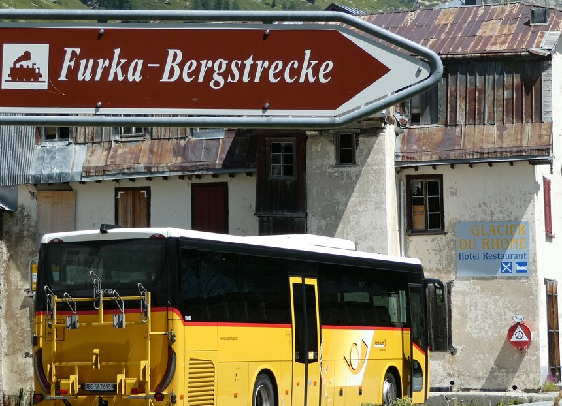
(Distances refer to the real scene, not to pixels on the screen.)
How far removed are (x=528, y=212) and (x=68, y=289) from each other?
17504mm

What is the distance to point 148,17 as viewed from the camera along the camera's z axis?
16.4ft

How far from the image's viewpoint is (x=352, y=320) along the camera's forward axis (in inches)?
860

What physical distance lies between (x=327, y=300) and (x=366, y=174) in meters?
11.9

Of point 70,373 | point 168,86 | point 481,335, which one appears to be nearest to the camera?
point 168,86

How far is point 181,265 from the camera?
17.8 meters

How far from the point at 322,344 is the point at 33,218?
55.1ft

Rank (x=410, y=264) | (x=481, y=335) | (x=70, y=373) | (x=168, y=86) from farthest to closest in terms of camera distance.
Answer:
(x=481, y=335) → (x=410, y=264) → (x=70, y=373) → (x=168, y=86)

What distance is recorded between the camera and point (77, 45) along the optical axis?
5076 mm

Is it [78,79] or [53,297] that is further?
[53,297]

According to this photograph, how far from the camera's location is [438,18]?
3643 cm

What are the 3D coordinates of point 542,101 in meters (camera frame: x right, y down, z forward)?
(7.63, -2.97, 33.00)

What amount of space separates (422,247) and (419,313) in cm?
951

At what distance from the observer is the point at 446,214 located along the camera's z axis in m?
33.4

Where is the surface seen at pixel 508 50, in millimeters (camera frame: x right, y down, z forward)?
(6736, -4517, 33334)

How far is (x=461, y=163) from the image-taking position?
108 ft

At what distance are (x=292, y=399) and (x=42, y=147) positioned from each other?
18.2 meters

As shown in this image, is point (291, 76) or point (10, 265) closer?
point (291, 76)

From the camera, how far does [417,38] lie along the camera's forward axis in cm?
3634

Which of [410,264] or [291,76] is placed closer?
[291,76]

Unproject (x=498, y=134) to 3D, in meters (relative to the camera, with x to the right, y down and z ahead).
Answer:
(6.40, -2.01, 33.08)

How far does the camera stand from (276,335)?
1969 cm

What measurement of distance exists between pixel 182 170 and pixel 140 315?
16.7 metres
